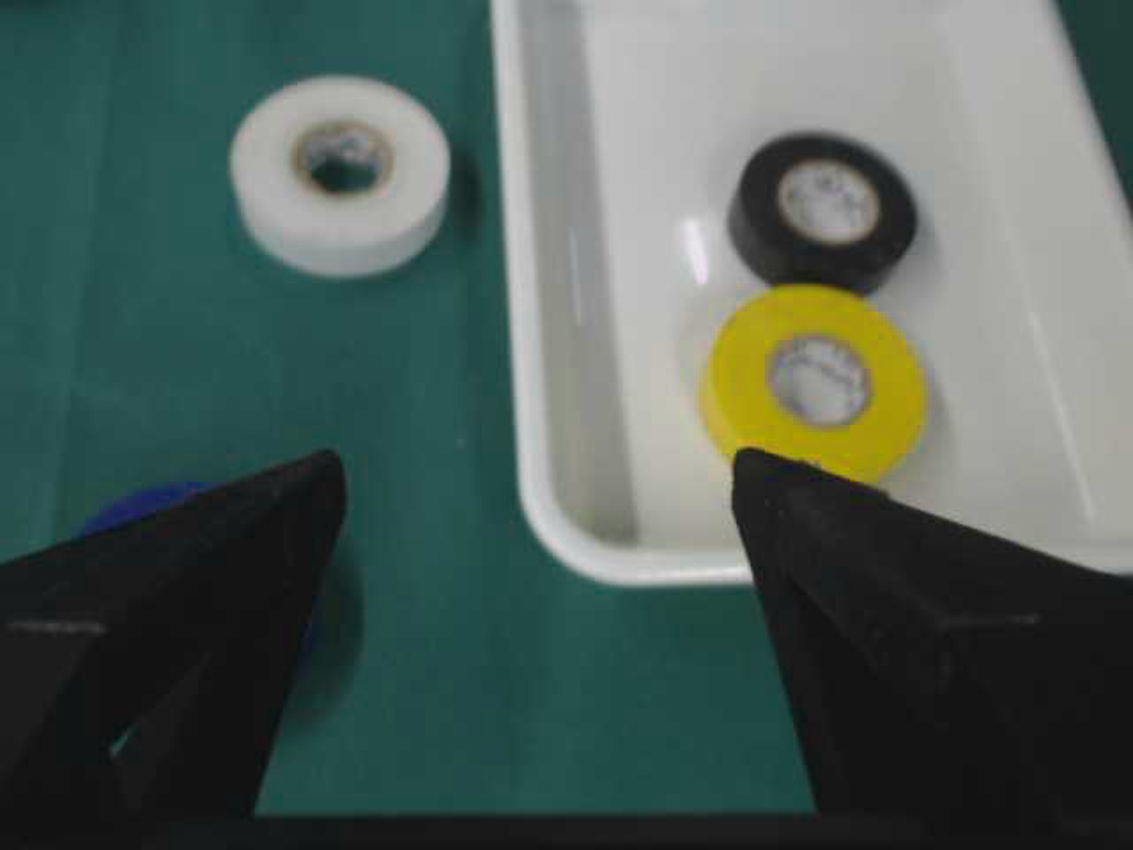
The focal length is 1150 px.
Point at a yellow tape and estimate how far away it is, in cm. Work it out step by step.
Position in the image: (769, 335)
Opposite edges: (710, 360), (926, 399)
Size in the image = √((926 − 710)² + (399 − 360)²) = 219 px
True size ≈ 7.4 cm
Depth = focal length × true size ÷ size in the image = 1150 × 7.4 ÷ 219 = 38.9 cm
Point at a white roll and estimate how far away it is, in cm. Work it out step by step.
Position in the image: (340, 158)
Opposite edges: (231, 176), (448, 176)
Size in the image = 448 − 231 = 217 px
True size ≈ 7.6 cm
Depth = focal length × true size ÷ size in the image = 1150 × 7.6 ÷ 217 = 40.3 cm
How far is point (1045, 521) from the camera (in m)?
0.395
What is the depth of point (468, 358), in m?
0.398
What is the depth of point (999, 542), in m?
0.108
